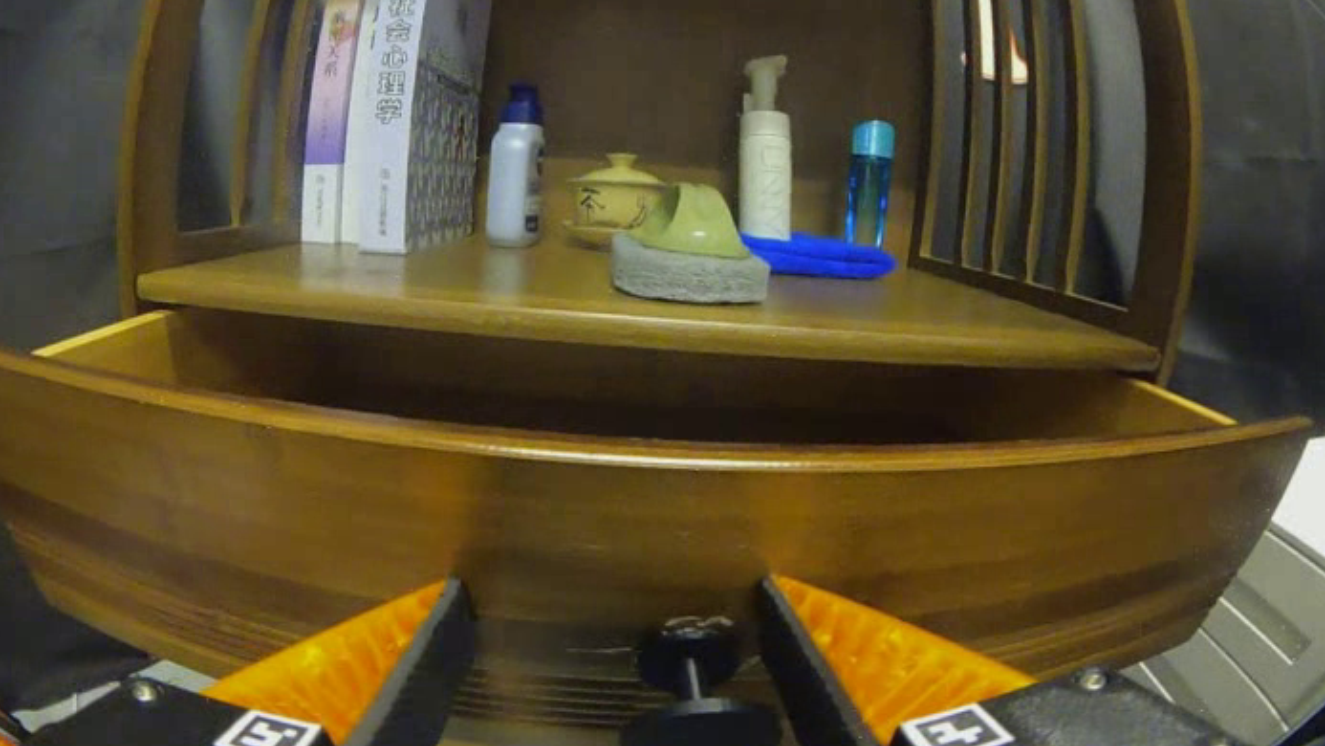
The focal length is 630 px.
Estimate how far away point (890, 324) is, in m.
0.265
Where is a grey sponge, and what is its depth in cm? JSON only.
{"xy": [660, 274], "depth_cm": 27.9}
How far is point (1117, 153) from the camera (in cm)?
28.1
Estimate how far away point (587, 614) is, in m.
0.148
